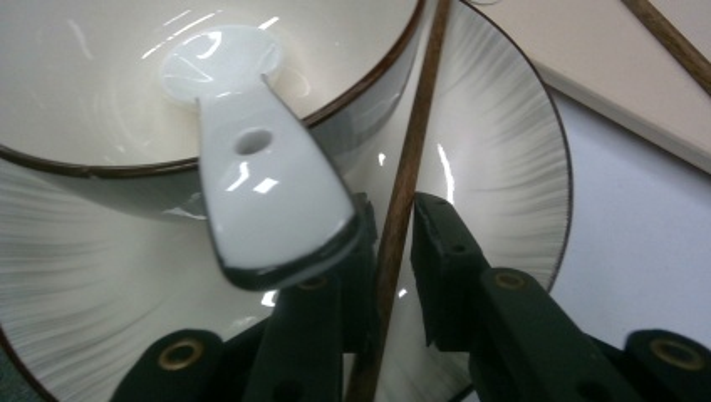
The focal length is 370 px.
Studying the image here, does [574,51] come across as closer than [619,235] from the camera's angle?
No

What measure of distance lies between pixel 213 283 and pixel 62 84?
0.241ft

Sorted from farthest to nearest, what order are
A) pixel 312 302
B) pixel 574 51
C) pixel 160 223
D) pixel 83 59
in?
pixel 574 51 > pixel 160 223 > pixel 83 59 > pixel 312 302

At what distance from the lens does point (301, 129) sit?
57mm

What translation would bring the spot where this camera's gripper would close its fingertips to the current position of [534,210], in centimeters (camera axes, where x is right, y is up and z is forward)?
(4.8, 0.5, 0.4)

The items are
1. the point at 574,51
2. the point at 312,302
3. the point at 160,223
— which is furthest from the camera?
the point at 574,51

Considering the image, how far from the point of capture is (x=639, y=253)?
0.135 m

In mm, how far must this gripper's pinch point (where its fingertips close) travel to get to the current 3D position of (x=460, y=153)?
50

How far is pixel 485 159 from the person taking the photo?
13.7 cm

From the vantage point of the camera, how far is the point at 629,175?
148mm

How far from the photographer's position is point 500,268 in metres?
0.072

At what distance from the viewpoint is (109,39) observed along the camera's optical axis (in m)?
0.115

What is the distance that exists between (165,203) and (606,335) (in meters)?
0.141

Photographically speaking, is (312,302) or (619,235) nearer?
(312,302)

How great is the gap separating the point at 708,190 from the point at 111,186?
20.4 cm

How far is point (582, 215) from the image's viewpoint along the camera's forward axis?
0.141 metres

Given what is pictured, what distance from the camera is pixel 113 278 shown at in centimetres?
12.0

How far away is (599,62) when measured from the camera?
0.171 m

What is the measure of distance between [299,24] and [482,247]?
10.4cm

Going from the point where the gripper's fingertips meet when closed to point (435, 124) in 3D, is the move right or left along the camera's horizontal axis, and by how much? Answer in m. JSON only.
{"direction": "right", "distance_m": 0.023}

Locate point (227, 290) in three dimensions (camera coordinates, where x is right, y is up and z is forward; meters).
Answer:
(-0.043, -0.030, 0.122)

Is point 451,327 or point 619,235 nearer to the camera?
point 451,327

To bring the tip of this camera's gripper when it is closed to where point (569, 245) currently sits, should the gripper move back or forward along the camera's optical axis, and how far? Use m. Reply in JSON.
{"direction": "forward", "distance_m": 0.022}

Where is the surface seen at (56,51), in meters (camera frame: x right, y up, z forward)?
(-0.085, 0.043, 0.103)

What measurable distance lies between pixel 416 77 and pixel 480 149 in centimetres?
4.2

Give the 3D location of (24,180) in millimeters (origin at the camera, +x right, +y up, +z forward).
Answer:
(-108, 7, 118)

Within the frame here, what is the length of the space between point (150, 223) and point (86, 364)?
4.9cm
